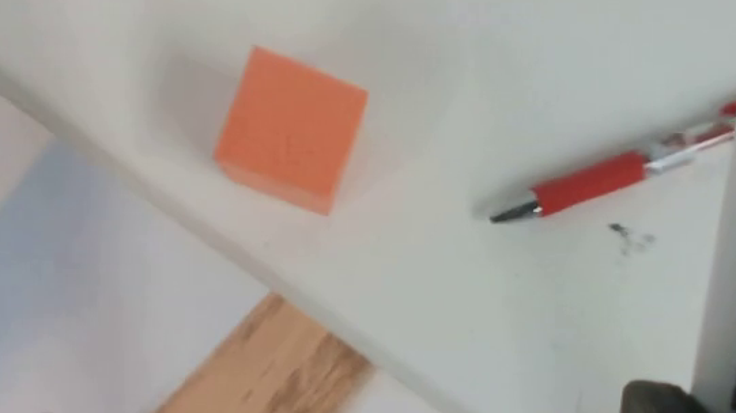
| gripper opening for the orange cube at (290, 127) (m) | 0.037 |
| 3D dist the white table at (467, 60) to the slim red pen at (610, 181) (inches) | 2.5 |
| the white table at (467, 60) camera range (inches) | 11.0 |
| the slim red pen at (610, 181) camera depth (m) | 0.286 |
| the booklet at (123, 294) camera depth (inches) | 10.2 |
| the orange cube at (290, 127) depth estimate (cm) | 24.4 |
